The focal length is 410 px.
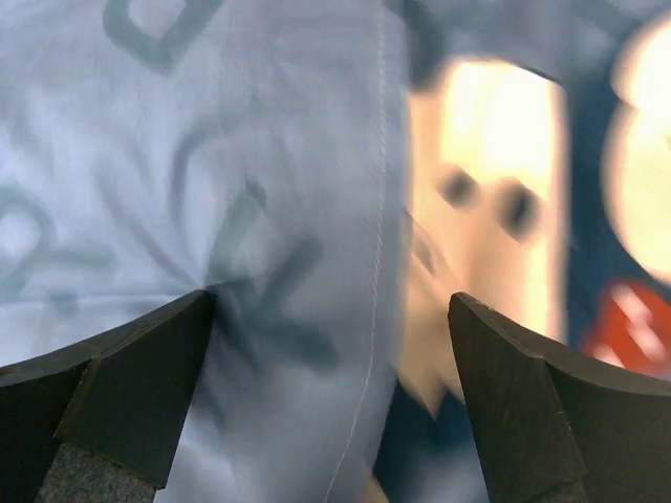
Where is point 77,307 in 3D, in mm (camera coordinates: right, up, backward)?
(-100, -22, -152)

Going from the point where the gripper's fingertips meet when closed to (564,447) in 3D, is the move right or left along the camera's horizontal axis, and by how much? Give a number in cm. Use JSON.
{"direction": "right", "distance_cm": 4.4}

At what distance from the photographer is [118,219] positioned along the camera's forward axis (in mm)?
151

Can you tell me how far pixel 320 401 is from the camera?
0.147m

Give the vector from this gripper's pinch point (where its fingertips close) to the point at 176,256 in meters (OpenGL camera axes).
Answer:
(-0.056, 0.016, -0.001)

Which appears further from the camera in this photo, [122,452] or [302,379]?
[302,379]

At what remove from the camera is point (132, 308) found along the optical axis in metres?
0.150

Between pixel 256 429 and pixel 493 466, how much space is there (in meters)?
0.083

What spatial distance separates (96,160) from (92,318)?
5.8 cm

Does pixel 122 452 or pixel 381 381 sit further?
pixel 381 381

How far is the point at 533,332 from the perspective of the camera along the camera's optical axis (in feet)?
0.337

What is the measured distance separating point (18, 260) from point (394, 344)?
14.4 cm

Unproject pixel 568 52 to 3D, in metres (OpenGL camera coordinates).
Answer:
(0.090, 0.079, -0.163)

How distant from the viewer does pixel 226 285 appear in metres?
0.149

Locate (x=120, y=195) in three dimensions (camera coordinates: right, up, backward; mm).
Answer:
(-83, 20, -151)

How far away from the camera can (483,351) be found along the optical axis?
0.114 meters

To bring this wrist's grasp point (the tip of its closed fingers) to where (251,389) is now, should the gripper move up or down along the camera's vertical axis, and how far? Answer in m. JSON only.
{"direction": "down", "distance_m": 0.032}

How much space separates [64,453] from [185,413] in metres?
0.055

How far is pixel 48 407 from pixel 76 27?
0.495 feet

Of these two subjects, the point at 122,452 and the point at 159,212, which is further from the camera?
the point at 159,212

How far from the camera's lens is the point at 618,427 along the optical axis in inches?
2.26

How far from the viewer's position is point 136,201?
0.494 ft

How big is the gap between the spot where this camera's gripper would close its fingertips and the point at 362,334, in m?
0.017

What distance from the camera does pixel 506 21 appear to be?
165 mm
